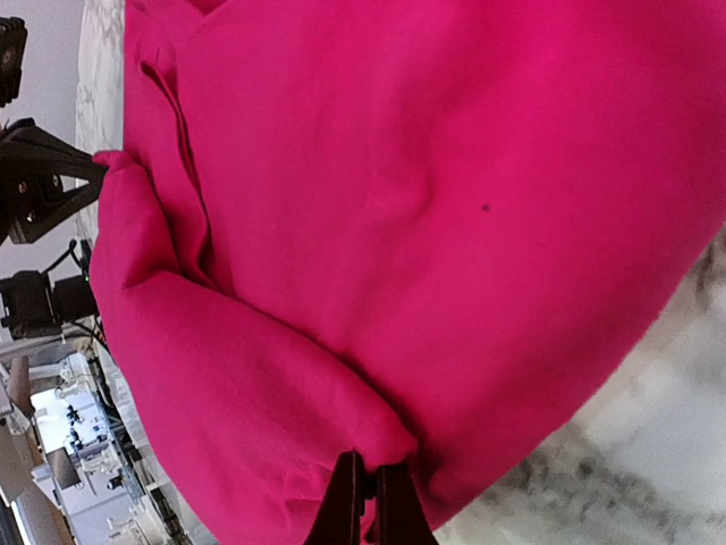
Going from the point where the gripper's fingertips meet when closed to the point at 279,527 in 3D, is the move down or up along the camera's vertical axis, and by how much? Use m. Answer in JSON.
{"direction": "down", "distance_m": 0.031}

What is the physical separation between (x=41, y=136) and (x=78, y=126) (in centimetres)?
32.2

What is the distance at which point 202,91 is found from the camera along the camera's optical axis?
13.0cm

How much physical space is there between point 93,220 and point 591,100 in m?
0.516

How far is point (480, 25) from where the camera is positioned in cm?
5.5

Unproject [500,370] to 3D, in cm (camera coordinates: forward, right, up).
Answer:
(7.0, 2.8, -1.9)

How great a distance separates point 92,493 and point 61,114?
342.4 cm

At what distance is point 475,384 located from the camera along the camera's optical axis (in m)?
0.074

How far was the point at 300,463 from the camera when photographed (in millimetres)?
98

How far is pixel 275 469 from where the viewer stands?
10.4 cm

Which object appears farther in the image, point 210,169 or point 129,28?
point 129,28

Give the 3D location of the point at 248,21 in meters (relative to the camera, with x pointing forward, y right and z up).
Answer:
(0.102, -0.033, 0.077)

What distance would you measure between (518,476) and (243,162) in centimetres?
11.7

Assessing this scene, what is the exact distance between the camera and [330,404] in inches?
3.78

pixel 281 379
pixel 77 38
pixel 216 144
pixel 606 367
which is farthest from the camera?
pixel 77 38

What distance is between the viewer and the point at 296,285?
4.26 inches

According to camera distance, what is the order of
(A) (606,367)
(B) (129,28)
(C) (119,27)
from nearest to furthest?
(A) (606,367)
(B) (129,28)
(C) (119,27)

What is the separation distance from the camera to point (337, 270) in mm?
93

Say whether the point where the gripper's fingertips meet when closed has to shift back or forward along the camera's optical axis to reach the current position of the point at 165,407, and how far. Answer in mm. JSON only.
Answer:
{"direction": "forward", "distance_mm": 40}

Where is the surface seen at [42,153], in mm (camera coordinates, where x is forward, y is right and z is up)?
(172, -183, 68)

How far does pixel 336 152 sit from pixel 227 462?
10.3 centimetres

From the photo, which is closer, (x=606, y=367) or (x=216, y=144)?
(x=606, y=367)

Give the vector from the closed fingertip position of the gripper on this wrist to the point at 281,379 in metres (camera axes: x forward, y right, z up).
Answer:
(0.012, -0.021, 0.021)

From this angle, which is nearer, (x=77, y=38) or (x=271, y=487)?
(x=271, y=487)

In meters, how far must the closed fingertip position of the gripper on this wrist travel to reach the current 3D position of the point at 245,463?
0.040

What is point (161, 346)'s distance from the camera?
0.133 metres

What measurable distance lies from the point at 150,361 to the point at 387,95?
0.434 ft
